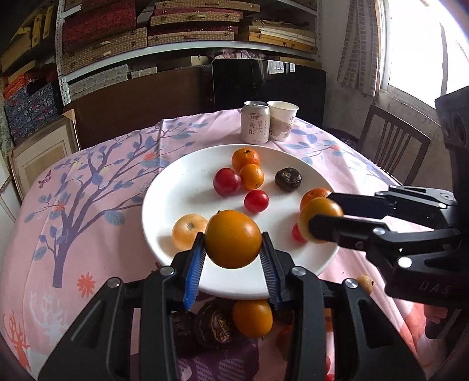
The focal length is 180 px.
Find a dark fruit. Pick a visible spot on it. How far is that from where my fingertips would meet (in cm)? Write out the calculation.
Where the fingertips would meet: pixel (231, 240), depth ≈ 13.1 cm
Dark fruit: pixel (287, 178), depth ≈ 25.8 cm
Ahead = object depth − fingertip depth = 25.8 − 13.1 = 12.7 cm
Right of the fingertips ≈ 8.2 cm
Down from the fingertips ≈ -5.7 cm
Total distance = √(ahead² + right² + down²) = √(12.7² + 8.2² + (-5.7)²) = 16.2 cm
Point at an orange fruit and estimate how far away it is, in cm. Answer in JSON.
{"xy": [233, 238], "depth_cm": 10.1}
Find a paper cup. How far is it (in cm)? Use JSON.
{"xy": [282, 112], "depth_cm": 35.2}
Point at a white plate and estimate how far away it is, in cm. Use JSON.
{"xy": [183, 189], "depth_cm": 25.7}
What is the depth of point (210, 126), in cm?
45.8
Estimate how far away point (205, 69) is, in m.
0.89
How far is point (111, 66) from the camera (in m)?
0.67
